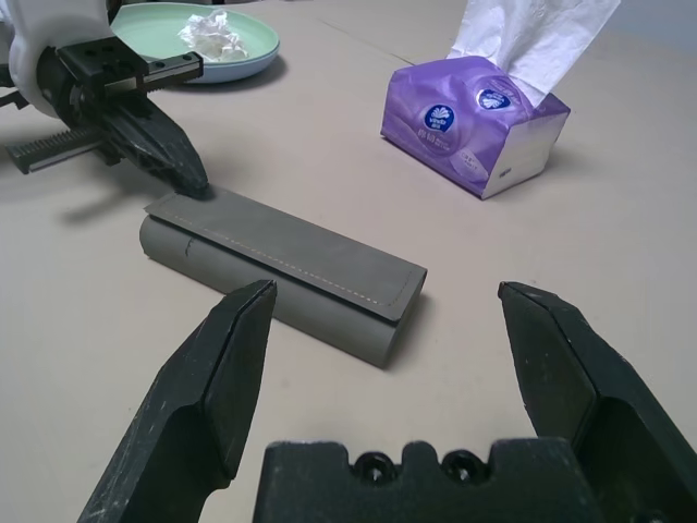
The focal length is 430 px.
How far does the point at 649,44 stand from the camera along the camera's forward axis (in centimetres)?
86.3

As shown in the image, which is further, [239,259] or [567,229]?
[567,229]

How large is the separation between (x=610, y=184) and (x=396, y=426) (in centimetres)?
32.8

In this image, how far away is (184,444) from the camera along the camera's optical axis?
7.6 cm

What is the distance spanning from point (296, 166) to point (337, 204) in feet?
0.187

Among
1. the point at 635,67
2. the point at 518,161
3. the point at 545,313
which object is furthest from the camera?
the point at 635,67

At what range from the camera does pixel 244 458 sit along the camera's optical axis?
17.0cm

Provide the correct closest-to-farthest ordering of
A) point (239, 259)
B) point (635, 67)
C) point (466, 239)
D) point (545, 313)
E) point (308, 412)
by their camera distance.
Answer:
point (545, 313) < point (308, 412) < point (239, 259) < point (466, 239) < point (635, 67)

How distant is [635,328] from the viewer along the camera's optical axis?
0.826 feet

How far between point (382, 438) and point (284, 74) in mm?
432

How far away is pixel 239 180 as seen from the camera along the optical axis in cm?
31.8

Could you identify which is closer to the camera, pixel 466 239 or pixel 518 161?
pixel 466 239

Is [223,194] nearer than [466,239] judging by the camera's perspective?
Yes

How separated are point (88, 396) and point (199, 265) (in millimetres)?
82

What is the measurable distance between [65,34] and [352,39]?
464 millimetres

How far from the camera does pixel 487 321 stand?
242 millimetres

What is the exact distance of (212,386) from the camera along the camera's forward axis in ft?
0.264

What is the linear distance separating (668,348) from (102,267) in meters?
0.322

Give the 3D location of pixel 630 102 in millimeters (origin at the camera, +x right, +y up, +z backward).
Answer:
(382, 210, -566)

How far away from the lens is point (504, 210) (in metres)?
0.332

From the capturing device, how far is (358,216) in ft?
0.991

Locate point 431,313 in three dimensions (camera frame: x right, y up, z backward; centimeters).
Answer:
(5.0, -2.9, -24.2)

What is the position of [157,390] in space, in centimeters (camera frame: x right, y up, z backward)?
(-3.4, -2.4, -7.8)
